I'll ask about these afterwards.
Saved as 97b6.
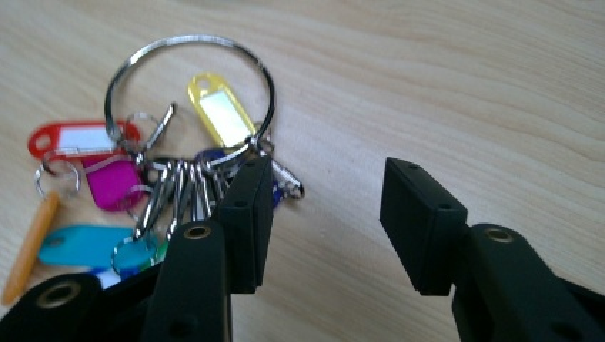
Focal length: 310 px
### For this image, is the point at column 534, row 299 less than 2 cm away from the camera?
no

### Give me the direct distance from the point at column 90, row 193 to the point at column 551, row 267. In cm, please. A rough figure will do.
23 cm or so.

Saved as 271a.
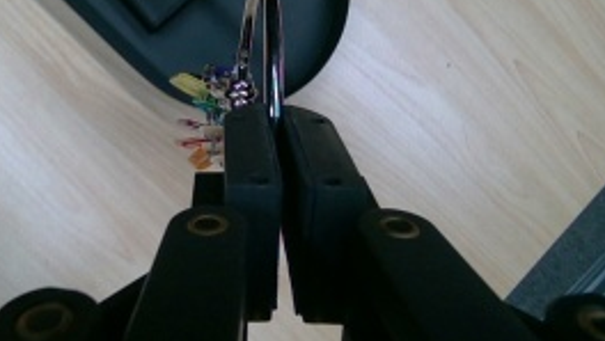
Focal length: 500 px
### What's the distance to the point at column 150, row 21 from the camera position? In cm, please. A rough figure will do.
The camera is 30 cm from the point at column 150, row 21.

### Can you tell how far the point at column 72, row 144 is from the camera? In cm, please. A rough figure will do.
Roughly 31 cm.

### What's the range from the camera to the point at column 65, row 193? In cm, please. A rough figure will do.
Roughly 31 cm from the viewpoint.

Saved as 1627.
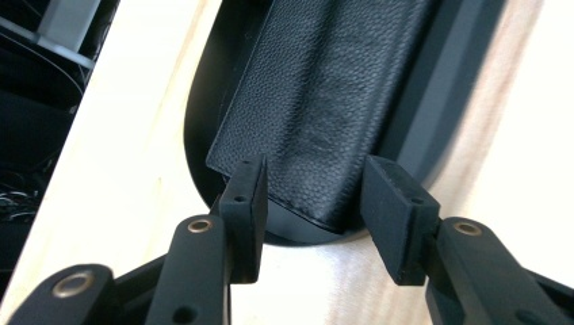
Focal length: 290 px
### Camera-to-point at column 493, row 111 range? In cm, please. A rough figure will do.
13 cm, roughly.

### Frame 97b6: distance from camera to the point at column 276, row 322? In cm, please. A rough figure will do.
The depth is 13 cm.

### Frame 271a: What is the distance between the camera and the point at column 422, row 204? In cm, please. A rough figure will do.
38 cm, roughly.

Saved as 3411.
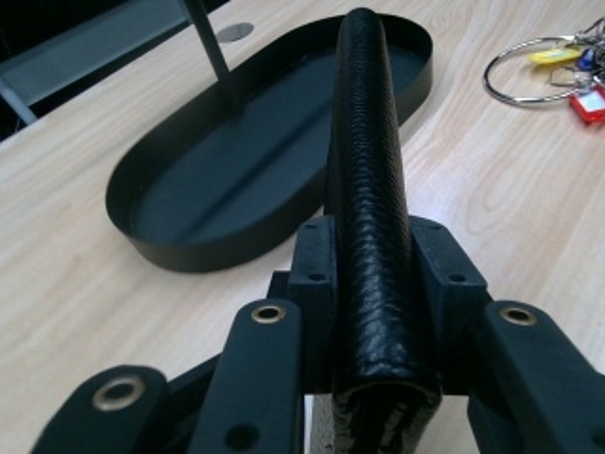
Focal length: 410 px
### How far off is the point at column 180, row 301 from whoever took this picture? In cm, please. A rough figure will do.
Maybe 25 cm.

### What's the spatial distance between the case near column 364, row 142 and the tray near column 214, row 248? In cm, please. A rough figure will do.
Best guess: 14 cm.

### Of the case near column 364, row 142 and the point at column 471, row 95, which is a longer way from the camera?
The point at column 471, row 95 is the more distant one.

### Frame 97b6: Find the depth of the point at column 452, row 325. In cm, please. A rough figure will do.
Depth: 14 cm.

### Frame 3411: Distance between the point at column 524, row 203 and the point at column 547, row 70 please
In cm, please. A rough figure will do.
It comes to 15 cm.

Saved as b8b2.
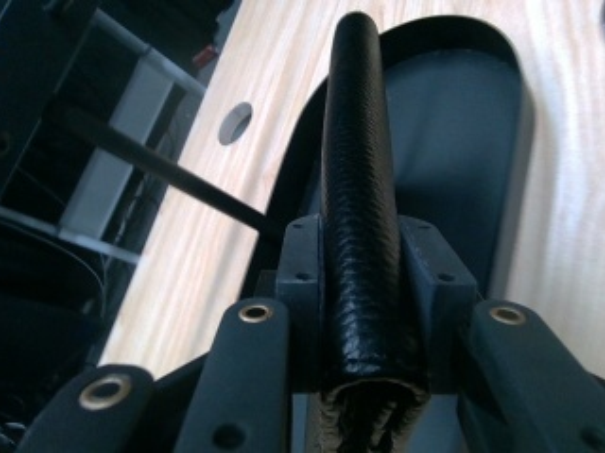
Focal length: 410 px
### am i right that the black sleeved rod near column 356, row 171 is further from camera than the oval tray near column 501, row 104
no

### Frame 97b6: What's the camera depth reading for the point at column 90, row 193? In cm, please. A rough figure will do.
It's about 15 cm away.

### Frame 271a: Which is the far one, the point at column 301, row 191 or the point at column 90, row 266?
The point at column 90, row 266.

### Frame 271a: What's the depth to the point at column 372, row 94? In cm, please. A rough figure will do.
It's roughly 36 cm from the lens.

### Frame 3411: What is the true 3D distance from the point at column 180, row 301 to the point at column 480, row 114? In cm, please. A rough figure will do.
It's about 25 cm.

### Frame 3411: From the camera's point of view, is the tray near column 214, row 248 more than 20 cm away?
yes

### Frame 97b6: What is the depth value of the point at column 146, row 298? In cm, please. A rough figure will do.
The camera is 7 cm from the point at column 146, row 298.

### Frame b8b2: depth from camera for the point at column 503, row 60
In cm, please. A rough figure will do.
Close to 23 cm.

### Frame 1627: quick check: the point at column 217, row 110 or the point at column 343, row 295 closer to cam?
Going with the point at column 343, row 295.

